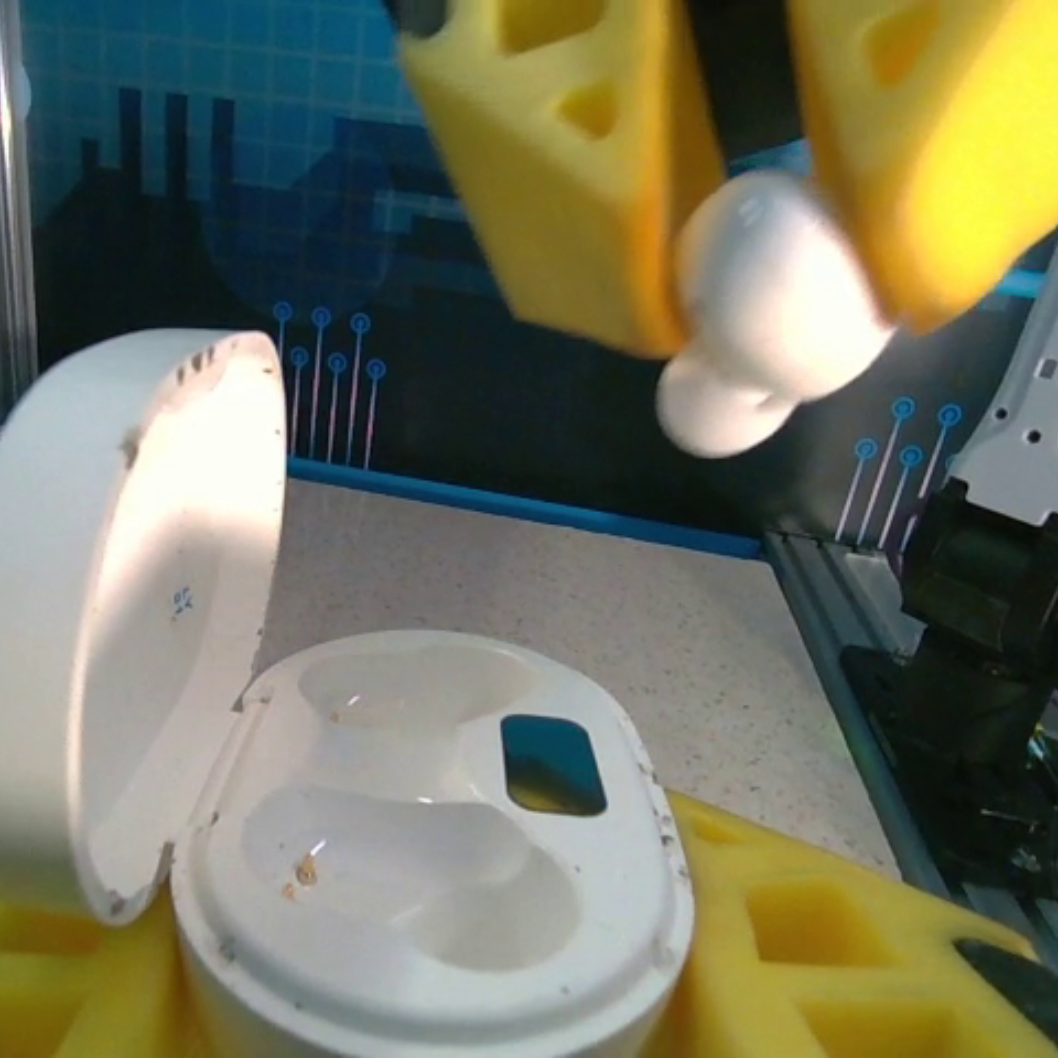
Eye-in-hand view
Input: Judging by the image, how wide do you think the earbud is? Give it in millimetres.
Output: About 18 mm across.
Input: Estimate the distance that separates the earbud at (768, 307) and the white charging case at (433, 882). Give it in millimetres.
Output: Close to 51 mm.
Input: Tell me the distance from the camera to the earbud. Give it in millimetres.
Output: I'd estimate 64 mm.
